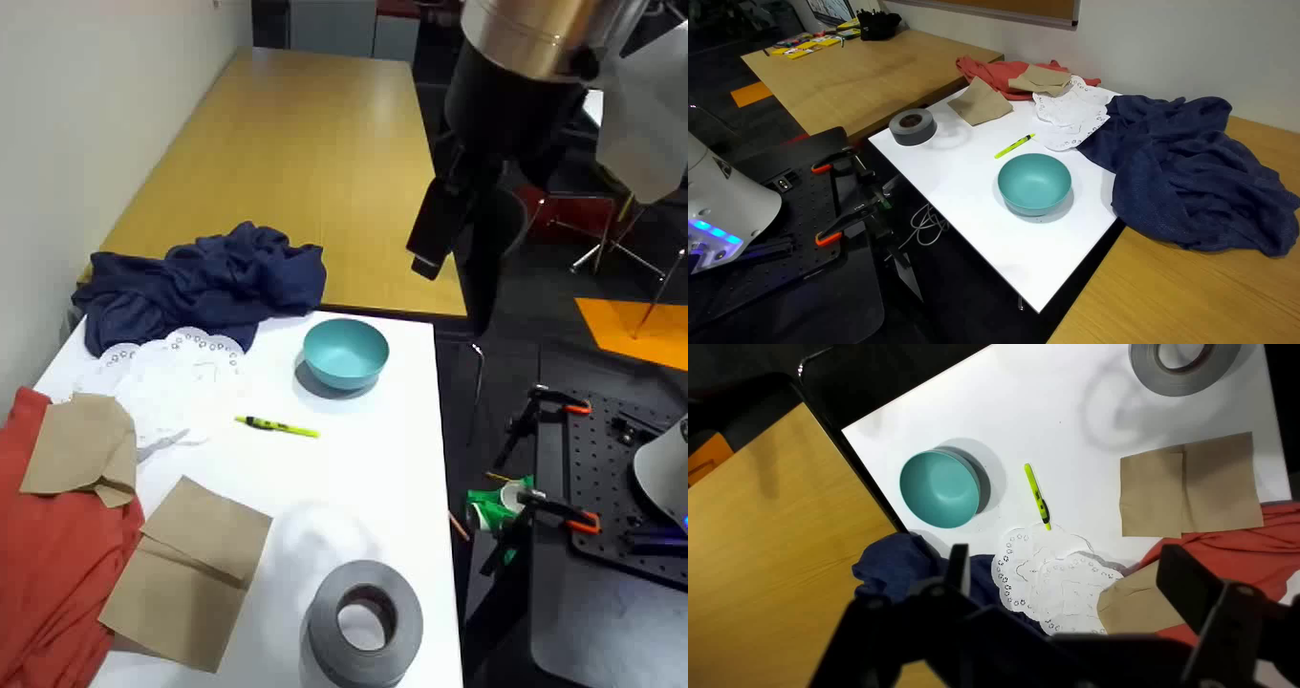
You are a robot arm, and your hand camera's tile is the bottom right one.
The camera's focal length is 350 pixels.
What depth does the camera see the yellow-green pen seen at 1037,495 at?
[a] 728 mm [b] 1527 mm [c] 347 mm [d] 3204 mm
[a] 728 mm
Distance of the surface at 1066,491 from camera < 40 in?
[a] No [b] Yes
[b] Yes
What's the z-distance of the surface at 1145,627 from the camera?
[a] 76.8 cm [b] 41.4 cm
[a] 76.8 cm
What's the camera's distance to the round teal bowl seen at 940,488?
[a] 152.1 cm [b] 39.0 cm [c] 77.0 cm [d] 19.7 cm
[c] 77.0 cm
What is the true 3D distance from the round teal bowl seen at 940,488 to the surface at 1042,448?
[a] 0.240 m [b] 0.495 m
[a] 0.240 m
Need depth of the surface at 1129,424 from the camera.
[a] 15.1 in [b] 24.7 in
[b] 24.7 in
